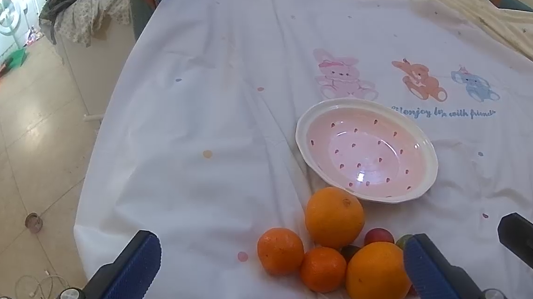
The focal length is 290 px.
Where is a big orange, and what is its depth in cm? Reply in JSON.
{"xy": [335, 218], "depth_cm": 25.9}
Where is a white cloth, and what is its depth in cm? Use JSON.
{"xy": [195, 159], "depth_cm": 31.5}
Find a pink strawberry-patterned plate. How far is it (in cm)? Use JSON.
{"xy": [366, 149], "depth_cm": 39.7}
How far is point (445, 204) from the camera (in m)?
0.323
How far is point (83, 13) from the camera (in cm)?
58.6
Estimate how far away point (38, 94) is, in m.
1.218
